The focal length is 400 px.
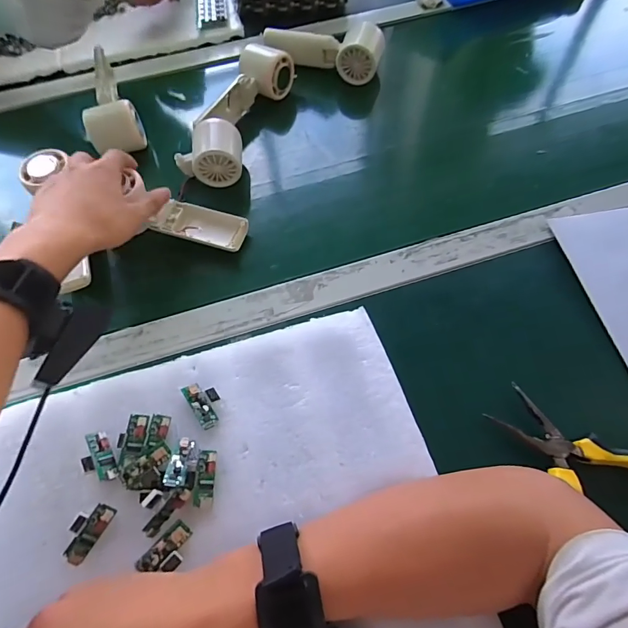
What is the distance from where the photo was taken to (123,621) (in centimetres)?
20.9

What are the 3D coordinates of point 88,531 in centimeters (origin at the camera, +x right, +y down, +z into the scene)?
(-15.6, 15.1, 27.9)

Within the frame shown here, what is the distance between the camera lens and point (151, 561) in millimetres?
269

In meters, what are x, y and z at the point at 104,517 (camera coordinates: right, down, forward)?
(-0.146, 0.142, 0.281)

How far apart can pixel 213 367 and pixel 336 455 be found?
0.407 ft

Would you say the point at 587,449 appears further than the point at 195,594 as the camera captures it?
Yes

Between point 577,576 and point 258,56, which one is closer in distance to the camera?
point 577,576

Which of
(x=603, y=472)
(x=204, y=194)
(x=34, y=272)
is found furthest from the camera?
(x=204, y=194)

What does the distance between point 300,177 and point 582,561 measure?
0.433 meters

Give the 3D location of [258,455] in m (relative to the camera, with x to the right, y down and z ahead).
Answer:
(-0.043, 0.108, 0.308)

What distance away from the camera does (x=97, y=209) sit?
0.327 meters

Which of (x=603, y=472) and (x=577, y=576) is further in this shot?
(x=603, y=472)

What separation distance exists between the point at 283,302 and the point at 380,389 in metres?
0.133

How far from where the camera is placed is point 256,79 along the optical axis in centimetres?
52.5

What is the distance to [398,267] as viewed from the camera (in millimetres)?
415

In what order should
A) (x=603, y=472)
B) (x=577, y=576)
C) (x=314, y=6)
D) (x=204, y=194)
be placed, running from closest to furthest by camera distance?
1. (x=577, y=576)
2. (x=603, y=472)
3. (x=204, y=194)
4. (x=314, y=6)

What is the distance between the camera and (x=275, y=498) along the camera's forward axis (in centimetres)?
29.3

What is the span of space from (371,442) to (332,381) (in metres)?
0.057

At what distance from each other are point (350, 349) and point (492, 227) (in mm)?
226

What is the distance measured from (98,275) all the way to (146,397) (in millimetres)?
200

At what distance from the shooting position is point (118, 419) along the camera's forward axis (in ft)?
1.052

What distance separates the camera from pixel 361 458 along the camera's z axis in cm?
30.9

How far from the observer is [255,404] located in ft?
1.078
